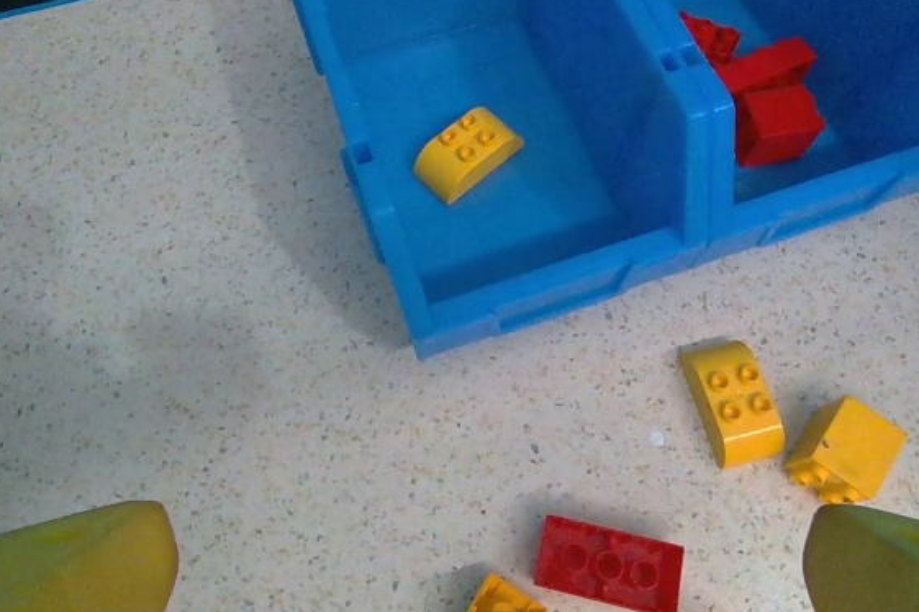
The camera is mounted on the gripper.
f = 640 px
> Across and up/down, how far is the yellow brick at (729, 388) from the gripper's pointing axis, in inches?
Right 4.8 in; down 4.3 in.
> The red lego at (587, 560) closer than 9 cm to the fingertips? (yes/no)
No.
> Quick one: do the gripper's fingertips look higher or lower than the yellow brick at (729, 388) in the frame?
Lower.
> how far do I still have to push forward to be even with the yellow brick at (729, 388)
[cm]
20.1 cm.
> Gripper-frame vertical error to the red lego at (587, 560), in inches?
Down 6.4 in.
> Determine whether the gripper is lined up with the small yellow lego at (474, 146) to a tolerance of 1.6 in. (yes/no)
Yes.
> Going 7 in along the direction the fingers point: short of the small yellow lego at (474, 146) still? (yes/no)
Yes.
